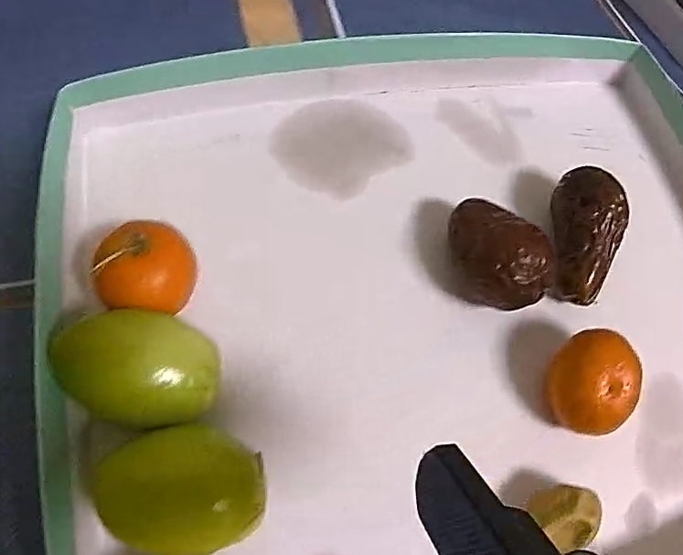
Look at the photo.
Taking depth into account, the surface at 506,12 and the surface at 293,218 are 7.4 inches apart.
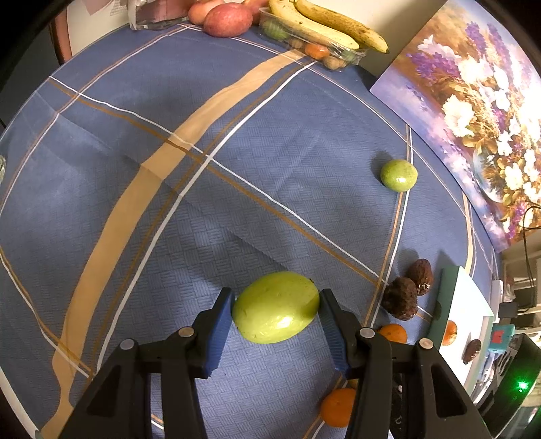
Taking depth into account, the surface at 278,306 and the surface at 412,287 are 5.4 inches apart.
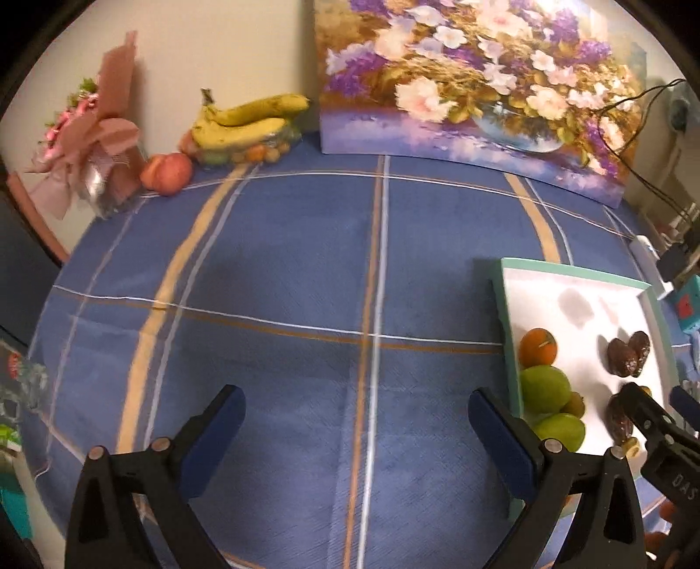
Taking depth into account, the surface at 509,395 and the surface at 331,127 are 15.9 inches apart.
